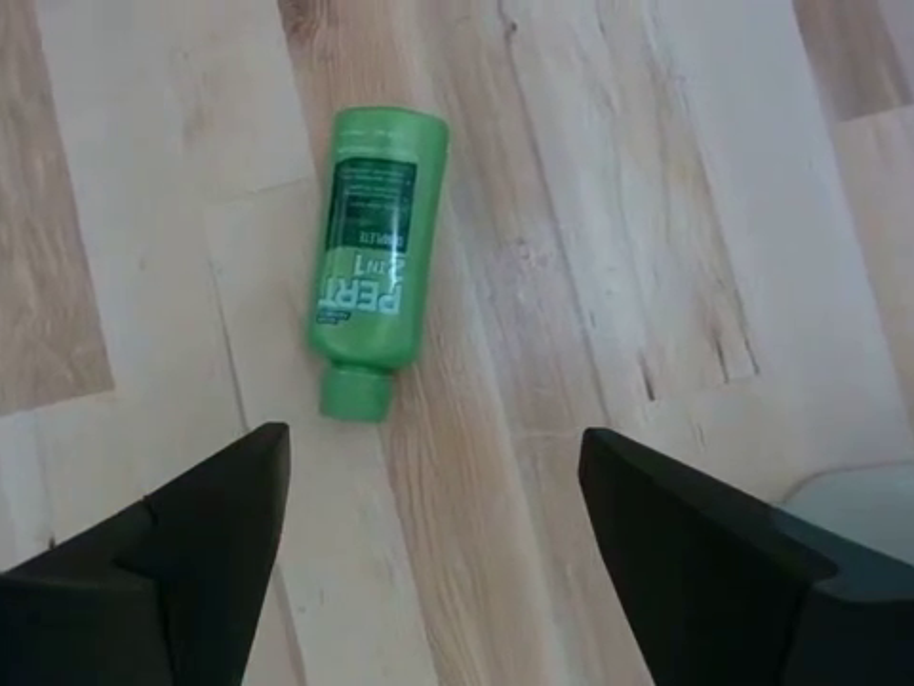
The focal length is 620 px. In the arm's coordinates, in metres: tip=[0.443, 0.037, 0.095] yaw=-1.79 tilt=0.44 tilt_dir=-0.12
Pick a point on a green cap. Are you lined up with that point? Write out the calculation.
Green cap: at (358, 389)
Spot straight below the gripper: (425, 425)
Gap right in the picture ≈ -0.021 m
Gap up in the picture ≈ 0.012 m
Picture right, in the arm's axes = (cos(yaw), sin(yaw)) = (cos(-1.79), sin(-1.79)) = (-0.217, -0.976)
Picture up, in the arm's axes = (-sin(yaw), cos(yaw)) = (0.976, -0.217)
Move = gap right × picture right + gap up × picture up = -0.021 × (-0.217, -0.976) + 0.012 × (0.976, -0.217) = (0.016, 0.018) m
Goal = tip + move = (0.443, 0.037) + (0.016, 0.018) = (0.459, 0.055) m
Length of the move = √(0.016² + 0.018²) = 0.024 m
Lined up (within 0.02 m)? 0.024 ≥ 0.02, so no
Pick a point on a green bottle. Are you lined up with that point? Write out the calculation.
Green bottle: at (391, 141)
Spot straight below the gripper: (425, 425)
Gap right in the picture ≈ -0.012 m
Gap up in the picture ≈ 0.089 m
Picture right, in the arm's axes = (cos(yaw), sin(yaw)) = (cos(-1.79), sin(-1.79)) = (-0.217, -0.976)
Picture up, in the arm's axes = (-sin(yaw), cos(yaw)) = (0.976, -0.217)
Move = gap right × picture right + gap up × picture up = -0.012 × (-0.217, -0.976) + 0.089 × (0.976, -0.217) = (0.089, -0.008) m
Goal = tip + move = (0.443, 0.037) + (0.089, -0.008) = (0.532, 0.029) m
Length of the move = √(0.089² + (-0.008)²) = 0.089 m
Lined up (within 0.02 m)? 0.089 ≥ 0.02, so no
